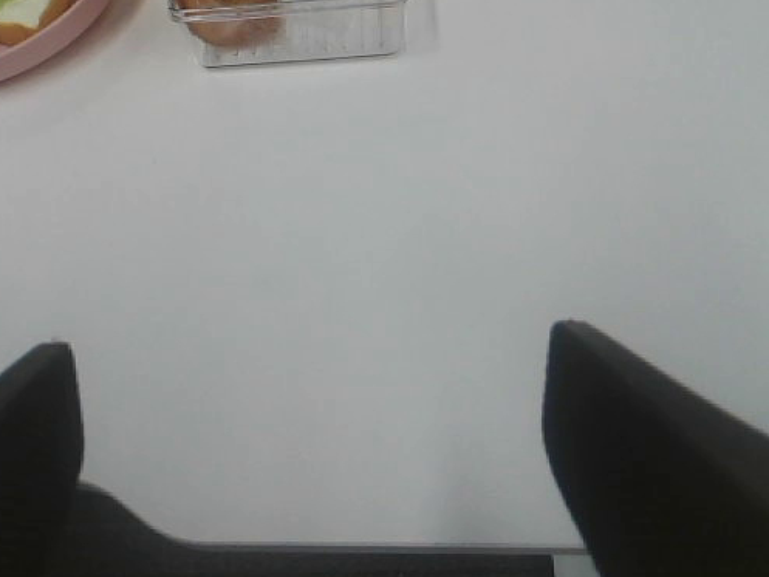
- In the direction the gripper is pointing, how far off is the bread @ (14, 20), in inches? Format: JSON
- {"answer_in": 14.9}
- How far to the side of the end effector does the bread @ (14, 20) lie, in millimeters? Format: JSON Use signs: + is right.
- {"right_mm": -164}
